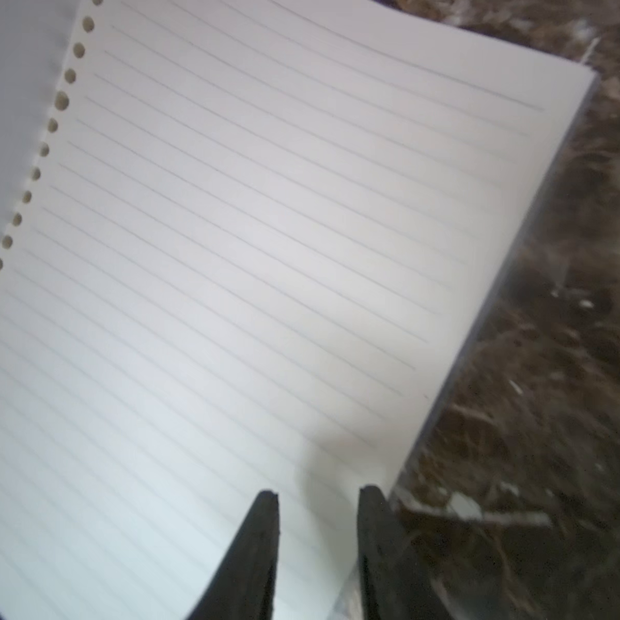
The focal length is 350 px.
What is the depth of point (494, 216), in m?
0.115
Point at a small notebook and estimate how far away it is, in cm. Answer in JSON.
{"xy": [286, 177], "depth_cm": 12.3}
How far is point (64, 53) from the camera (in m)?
0.150
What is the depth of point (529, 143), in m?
0.116
